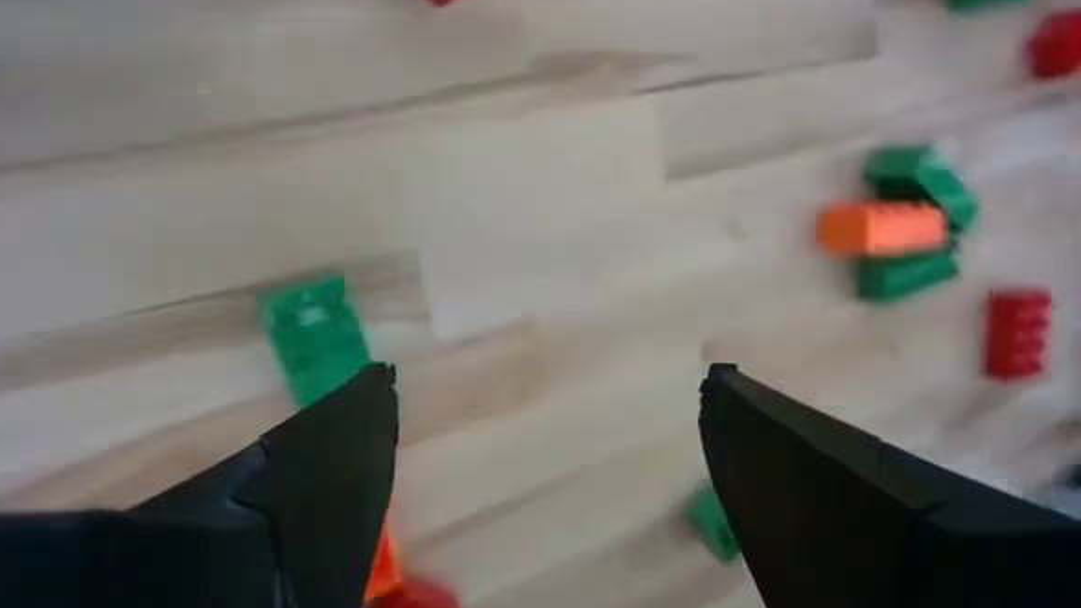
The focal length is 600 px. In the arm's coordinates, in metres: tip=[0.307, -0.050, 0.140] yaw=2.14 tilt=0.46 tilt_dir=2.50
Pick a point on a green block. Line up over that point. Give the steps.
Green block: at (310, 317)
Going straight down, the gripper lands at: (368, 271)
Offset right in the image ≈ -0.026 m
Offset up in the image ≈ -0.013 m
Image right, in the arm's axes = (cos(yaw), sin(yaw)) = (cos(2.14), sin(2.14)) = (-0.539, 0.842)
Image up, in the arm's axes = (-sin(yaw), cos(yaw)) = (-0.842, -0.539)
Move = offset right * image right + offset up * image up = -0.026 * (-0.539, 0.842) + (-0.013) * (-0.842, -0.539) = (0.025, -0.015) m
New position = tip + move = (0.307, -0.050) + (0.025, -0.015) = (0.332, -0.065) m
Length of the move = sqrt(0.025^2 + (-0.015)^2) = 0.029 m
Already lined up (within 0.02 m)? 0.029 >= 0.02, so no
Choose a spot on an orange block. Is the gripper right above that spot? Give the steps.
Orange block: at (866, 227)
Going straight down, the gripper lands at: (368, 271)
Offset right in the image ≈ 0.256 m
Offset up in the image ≈ 0.010 m
Image right, in the arm's axes = (cos(yaw), sin(yaw)) = (cos(2.14), sin(2.14)) = (-0.539, 0.842)
Image up, in the arm's axes = (-sin(yaw), cos(yaw)) = (-0.842, -0.539)
Move = offset right * image right + offset up * image up = 0.256 * (-0.539, 0.842) + 0.010 * (-0.842, -0.539) = (-0.146, 0.210) m
New position = tip + move = (0.307, -0.050) + (-0.146, 0.210) = (0.161, 0.160) m
Length of the move = sqrt((-0.146)^2 + 0.210^2) = 0.256 m
Lined up (within 0.02 m)? 0.256 >= 0.02, so no
